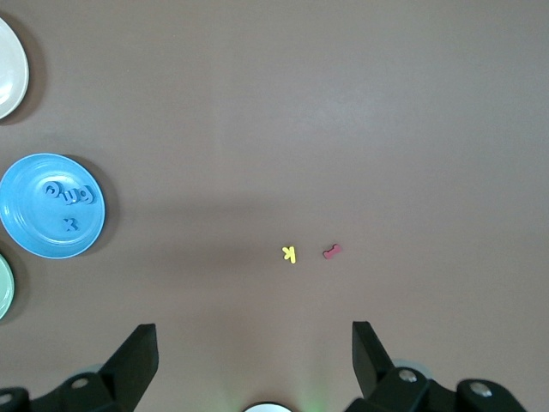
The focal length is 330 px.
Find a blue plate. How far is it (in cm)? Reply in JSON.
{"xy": [52, 202], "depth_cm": 62.4}
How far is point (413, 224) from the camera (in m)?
0.631
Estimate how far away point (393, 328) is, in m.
0.668
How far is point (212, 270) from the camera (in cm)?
65.3
